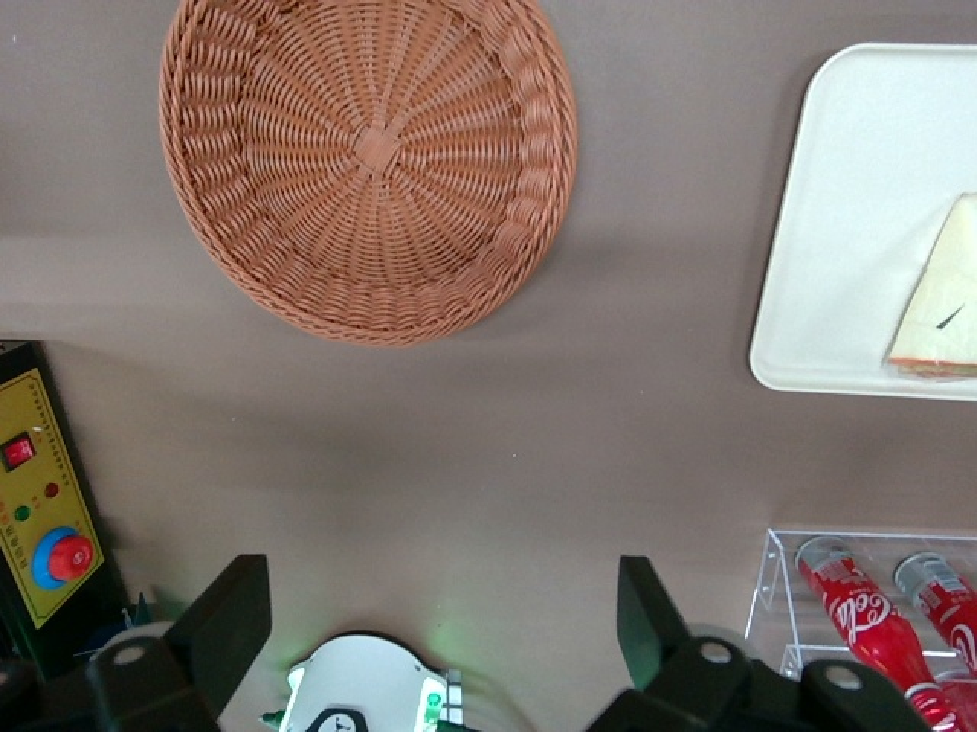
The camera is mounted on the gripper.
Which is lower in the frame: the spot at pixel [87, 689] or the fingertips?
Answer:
The spot at pixel [87, 689].
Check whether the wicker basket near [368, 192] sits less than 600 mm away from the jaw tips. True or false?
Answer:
True.
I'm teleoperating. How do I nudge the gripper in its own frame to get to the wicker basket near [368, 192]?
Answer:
Left: 83 mm / up: 142 mm / forward: 330 mm.
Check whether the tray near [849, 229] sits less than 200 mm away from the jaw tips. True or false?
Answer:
False.
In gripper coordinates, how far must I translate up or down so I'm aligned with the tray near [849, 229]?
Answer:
Up: 114 mm.
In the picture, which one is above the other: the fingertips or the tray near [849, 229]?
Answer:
The tray near [849, 229].
